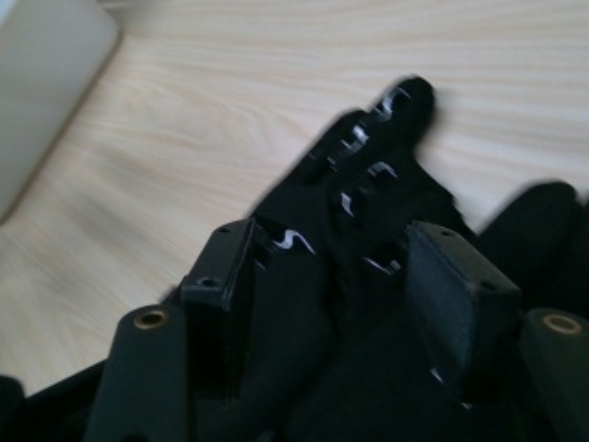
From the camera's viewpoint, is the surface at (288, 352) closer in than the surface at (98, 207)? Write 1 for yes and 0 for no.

1

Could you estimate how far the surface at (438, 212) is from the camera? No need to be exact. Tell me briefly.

The camera is 17 cm from the surface at (438, 212).

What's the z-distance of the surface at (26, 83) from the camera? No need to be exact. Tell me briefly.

Roughly 37 cm.

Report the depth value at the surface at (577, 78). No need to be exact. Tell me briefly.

It's about 17 cm away.

